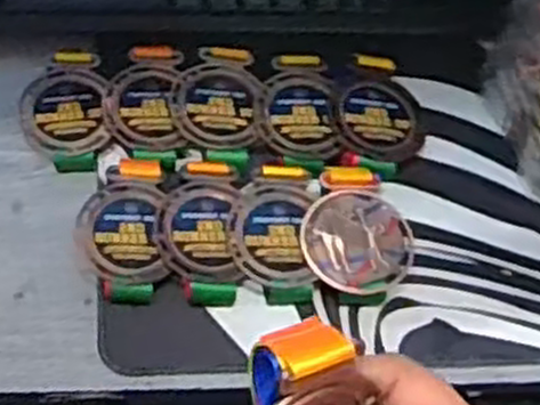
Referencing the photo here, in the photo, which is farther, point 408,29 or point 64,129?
point 408,29

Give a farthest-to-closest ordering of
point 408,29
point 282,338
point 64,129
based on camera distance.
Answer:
point 408,29, point 64,129, point 282,338

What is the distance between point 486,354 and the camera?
54.4 cm

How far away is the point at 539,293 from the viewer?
0.568m

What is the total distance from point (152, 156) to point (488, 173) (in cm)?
21.6

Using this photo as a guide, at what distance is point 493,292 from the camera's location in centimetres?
56.1

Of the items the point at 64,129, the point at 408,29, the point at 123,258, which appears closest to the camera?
the point at 123,258

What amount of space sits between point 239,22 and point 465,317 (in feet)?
0.816

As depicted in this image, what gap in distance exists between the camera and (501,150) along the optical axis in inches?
24.28

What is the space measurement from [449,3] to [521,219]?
0.554 ft

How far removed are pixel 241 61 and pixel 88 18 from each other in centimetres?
11.2

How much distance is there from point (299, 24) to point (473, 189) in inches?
6.38

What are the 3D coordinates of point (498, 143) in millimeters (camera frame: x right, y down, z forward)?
(144, -38, 617)

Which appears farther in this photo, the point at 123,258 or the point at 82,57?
the point at 82,57

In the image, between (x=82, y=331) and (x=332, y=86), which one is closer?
(x=82, y=331)

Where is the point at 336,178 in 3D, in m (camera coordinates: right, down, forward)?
(0.039, -0.014, 0.565)

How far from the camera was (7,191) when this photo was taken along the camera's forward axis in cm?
56.4

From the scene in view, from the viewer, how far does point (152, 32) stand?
627 mm

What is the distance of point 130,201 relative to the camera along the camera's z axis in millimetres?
543

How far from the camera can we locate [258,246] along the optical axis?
21.20 inches

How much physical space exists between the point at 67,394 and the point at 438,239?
0.802ft

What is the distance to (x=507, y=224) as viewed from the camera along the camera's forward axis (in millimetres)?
594

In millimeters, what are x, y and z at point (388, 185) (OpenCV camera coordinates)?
(72, -10, 584)
